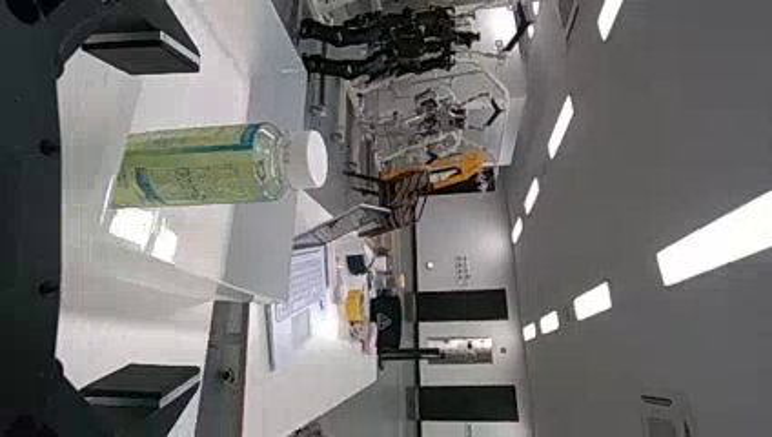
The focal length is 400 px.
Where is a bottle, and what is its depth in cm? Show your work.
Pixel: (213, 166)
Edges: (216, 126), (220, 202)
Apparent size = sqrt((220 - 216)^2 + (202 - 126)^2) = 76 px
True size: about 5.2 cm
Distance = focal length * true size / apparent size = 400 * 5.2 / 76 = 27.4 cm
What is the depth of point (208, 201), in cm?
27.8
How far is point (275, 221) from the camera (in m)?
0.493
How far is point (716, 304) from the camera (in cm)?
254.8
